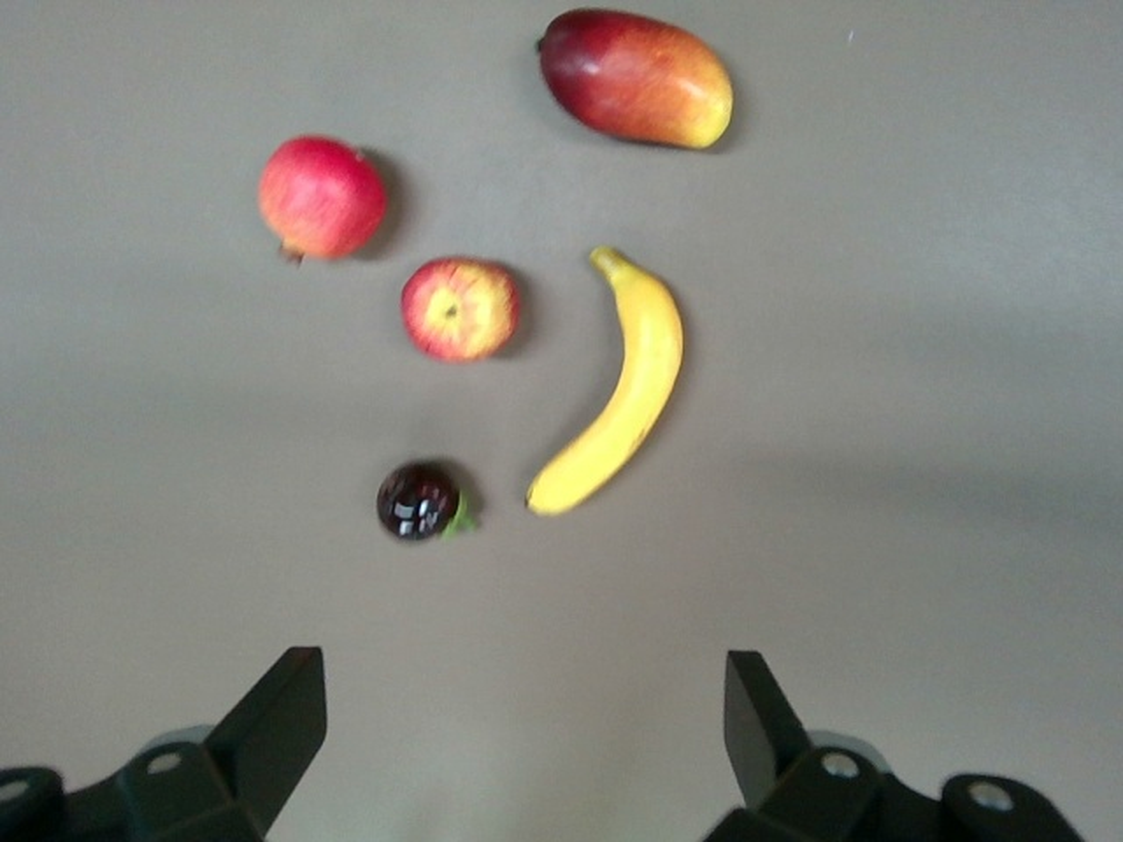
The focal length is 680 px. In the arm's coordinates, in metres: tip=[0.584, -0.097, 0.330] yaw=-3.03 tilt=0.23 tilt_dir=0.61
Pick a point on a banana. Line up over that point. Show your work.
Banana: pixel (616, 397)
Going straight down, the gripper lands at: (643, 432)
Gap right in the picture ~ -0.018 m
Gap up in the picture ~ 0.023 m
Picture right, in the arm's axes = (cos(yaw), sin(yaw)) = (cos(-3.03), sin(-3.03)) = (-0.994, -0.111)
Picture up, in the arm's axes = (-sin(yaw), cos(yaw)) = (0.111, -0.994)
Move = gap right * picture right + gap up * picture up = -0.018 * (-0.994, -0.111) + 0.023 * (0.111, -0.994) = (0.020, -0.021) m
Target = tip + move = (0.584, -0.097) + (0.020, -0.021) = (0.604, -0.118) m
Length of the move = sqrt(0.020**2 + (-0.021)**2) = 0.029 m
Lined up before the move (within 0.02 m)? 0.029 >= 0.02, so no
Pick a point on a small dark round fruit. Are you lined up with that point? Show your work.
Small dark round fruit: pixel (416, 500)
Going straight down, the gripper lands at: (643, 432)
Gap right in the picture ~ -0.160 m
Gap up in the picture ~ -0.051 m
Picture right, in the arm's axes = (cos(yaw), sin(yaw)) = (cos(-3.03), sin(-3.03)) = (-0.994, -0.111)
Picture up, in the arm's axes = (-sin(yaw), cos(yaw)) = (0.111, -0.994)
Move = gap right * picture right + gap up * picture up = -0.160 * (-0.994, -0.111) + (-0.051) * (0.111, -0.994) = (0.153, 0.068) m
Target = tip + move = (0.584, -0.097) + (0.153, 0.068) = (0.737, -0.029) m
Length of the move = sqrt(0.153**2 + 0.068**2) = 0.167 m
Lined up (within 0.02 m)? 0.167 >= 0.02, so no
